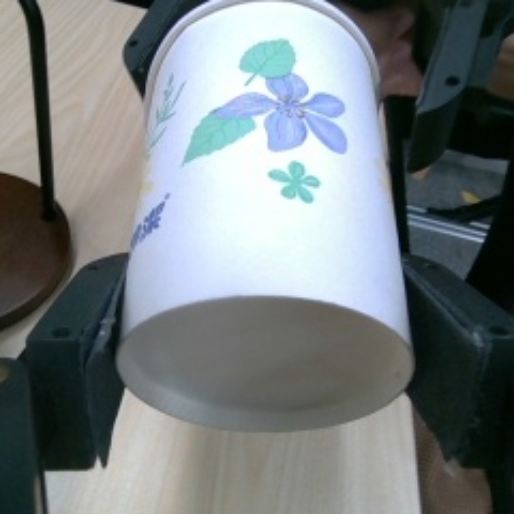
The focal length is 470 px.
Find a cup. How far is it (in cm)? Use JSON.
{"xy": [270, 215], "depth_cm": 6.7}
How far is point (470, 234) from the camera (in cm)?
131.2
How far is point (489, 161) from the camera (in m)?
1.614
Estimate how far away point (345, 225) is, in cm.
7.0
